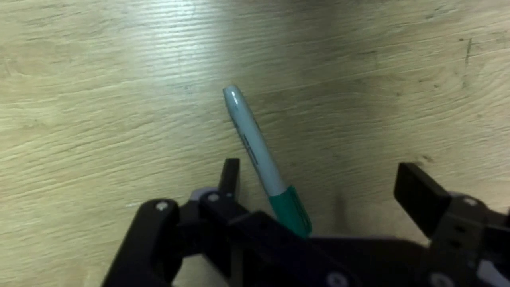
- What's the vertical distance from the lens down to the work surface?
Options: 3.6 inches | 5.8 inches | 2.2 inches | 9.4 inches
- 9.4 inches
